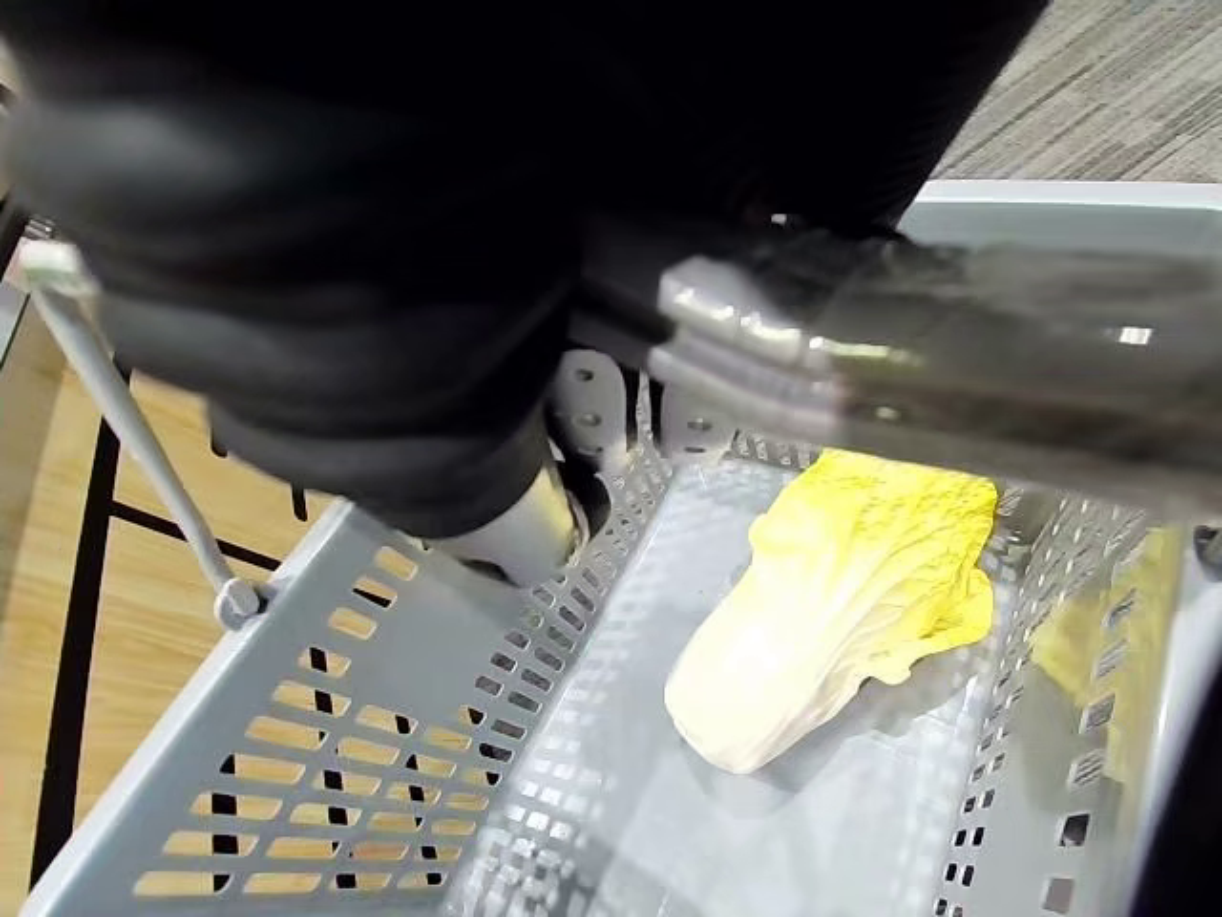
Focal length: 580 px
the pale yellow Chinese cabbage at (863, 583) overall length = 0.162 m
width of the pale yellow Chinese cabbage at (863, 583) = 0.085 m
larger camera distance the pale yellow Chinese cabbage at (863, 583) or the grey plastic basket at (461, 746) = the grey plastic basket
